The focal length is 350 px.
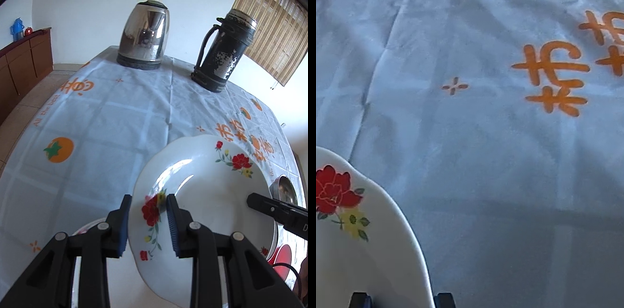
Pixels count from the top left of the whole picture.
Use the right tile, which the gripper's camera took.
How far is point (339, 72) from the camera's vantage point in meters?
0.326

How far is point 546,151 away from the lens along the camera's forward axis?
0.239 metres

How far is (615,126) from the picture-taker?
23.9 cm

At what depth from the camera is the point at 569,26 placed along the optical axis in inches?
11.68

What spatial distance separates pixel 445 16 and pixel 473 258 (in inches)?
9.44

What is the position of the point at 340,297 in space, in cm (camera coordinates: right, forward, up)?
(-5.2, 12.7, -5.8)

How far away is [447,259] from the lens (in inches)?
8.36

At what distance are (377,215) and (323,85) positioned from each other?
0.823 ft

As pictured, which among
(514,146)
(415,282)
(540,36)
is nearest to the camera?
(415,282)

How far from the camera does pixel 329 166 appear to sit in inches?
5.10

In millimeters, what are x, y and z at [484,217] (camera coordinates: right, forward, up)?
(10, 223, -40)

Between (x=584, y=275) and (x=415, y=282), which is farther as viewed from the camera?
(x=584, y=275)

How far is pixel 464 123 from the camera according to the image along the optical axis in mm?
263

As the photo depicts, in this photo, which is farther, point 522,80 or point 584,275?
point 522,80

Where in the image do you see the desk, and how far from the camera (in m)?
(451,174), 0.243 m

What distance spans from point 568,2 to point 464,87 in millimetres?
145

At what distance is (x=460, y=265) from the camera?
209 mm

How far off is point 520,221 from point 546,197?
2.3 cm
